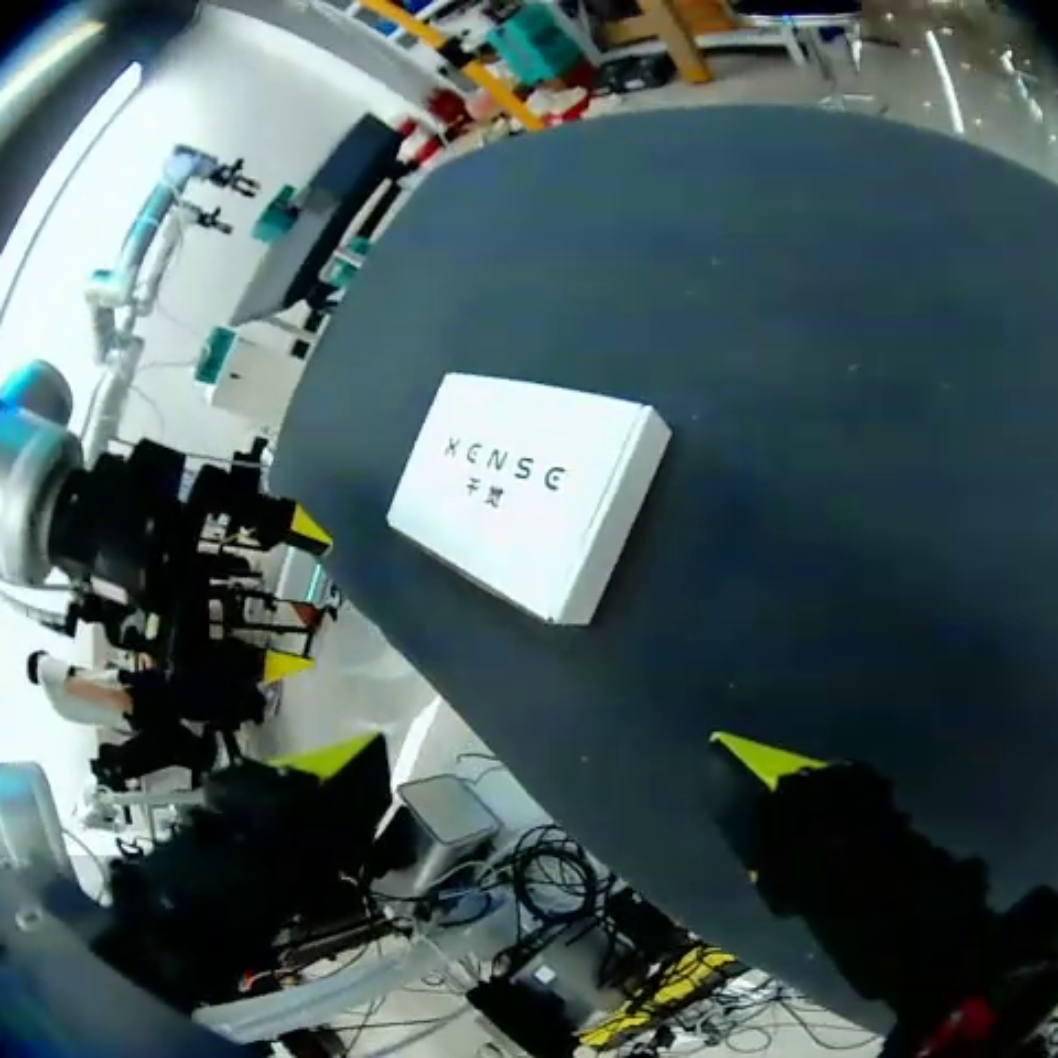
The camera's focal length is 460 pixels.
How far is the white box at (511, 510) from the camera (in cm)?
31.9
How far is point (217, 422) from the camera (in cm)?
238.9
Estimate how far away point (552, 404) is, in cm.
30.8
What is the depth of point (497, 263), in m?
0.434
